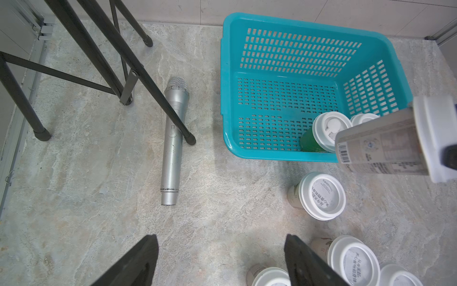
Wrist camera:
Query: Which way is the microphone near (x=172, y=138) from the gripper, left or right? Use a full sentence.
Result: To grasp the microphone near (x=172, y=138), the jaws have to slide left.
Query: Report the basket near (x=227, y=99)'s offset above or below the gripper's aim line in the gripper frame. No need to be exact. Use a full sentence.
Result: In the gripper frame, the vertical correction needed to align with the basket near (x=227, y=99) is 4 centimetres up.
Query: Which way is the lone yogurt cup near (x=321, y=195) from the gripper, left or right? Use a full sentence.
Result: To grasp the lone yogurt cup near (x=321, y=195), the jaws have to slide right.
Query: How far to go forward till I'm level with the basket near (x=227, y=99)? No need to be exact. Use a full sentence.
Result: To be level with the basket near (x=227, y=99), the gripper must still advance 19 centimetres.
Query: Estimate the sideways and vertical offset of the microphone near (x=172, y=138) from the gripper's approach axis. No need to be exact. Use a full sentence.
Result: Aligning the claw with the microphone near (x=172, y=138) in the gripper frame takes 9 centimetres left and 3 centimetres down.
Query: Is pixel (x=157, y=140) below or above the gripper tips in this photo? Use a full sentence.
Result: In the photo, pixel (x=157, y=140) is above the gripper tips.
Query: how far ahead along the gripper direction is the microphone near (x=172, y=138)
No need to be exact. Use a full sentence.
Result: Only counting the approach direction, the microphone near (x=172, y=138) is forward of the fingertip plane by 21 centimetres.
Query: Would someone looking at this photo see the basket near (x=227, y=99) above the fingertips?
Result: Yes.
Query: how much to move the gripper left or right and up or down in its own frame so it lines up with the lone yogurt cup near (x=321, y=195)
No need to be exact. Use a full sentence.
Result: In gripper coordinates, pointing the fingers straight at the lone yogurt cup near (x=321, y=195) calls for a shift of 16 centimetres right and 9 centimetres down.
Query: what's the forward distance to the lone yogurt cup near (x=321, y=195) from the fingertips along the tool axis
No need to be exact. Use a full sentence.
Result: In the gripper's forward direction, the gap from the tips to the lone yogurt cup near (x=321, y=195) measures 14 centimetres.
